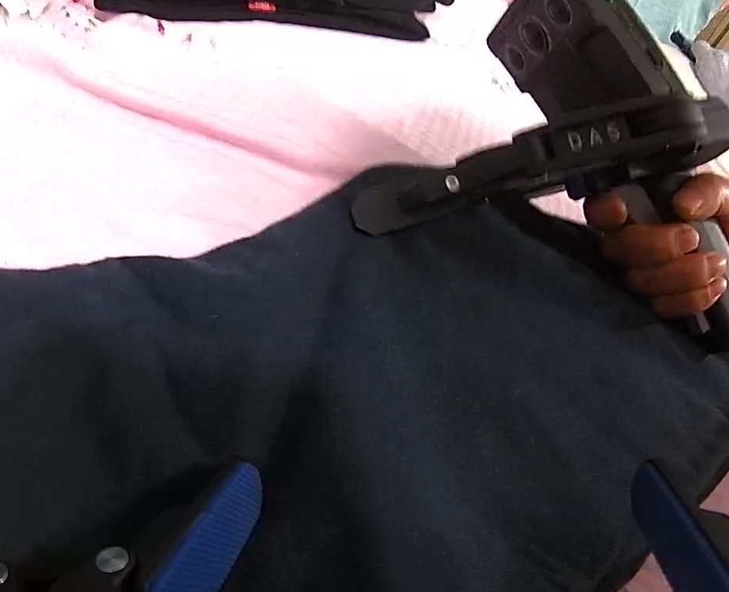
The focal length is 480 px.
The estimated depth of the point at (594, 324) from the camera is 19 centimetres.
Taking depth into account, the point at (594, 324) and the point at (294, 453) are 14 centimetres apart.
Comparing the point at (294, 453) and the point at (687, 263), the smaller distance from the camera belongs to the point at (294, 453).
The picture puts the point at (75, 227) at a depth of 16 centimetres.
Comparing how far the point at (382, 302) and the point at (569, 590) are from the camera, the nearer is the point at (569, 590).
In camera coordinates, the point at (275, 369) has a depth of 13 centimetres.
